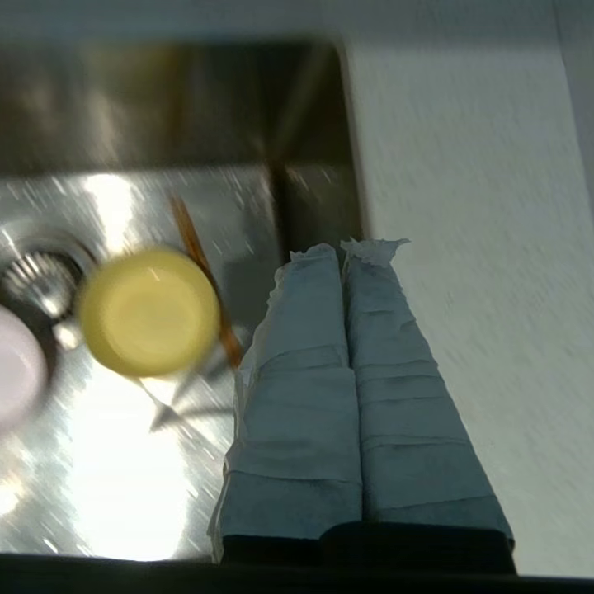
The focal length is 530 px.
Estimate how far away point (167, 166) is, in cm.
52.4
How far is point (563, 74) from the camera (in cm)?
39.5
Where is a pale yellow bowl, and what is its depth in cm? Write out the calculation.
Location: (149, 314)
Edge pixels: (83, 331), (215, 296)
Span in the image = sqrt((215 - 83)^2 + (331 - 296)^2) = 137 px
Actual span ≈ 12.5 cm
Distance from the camera = focal length * actual span / span in the image = 530 * 12.5 / 137 = 48.4 cm
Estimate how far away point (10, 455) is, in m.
0.47
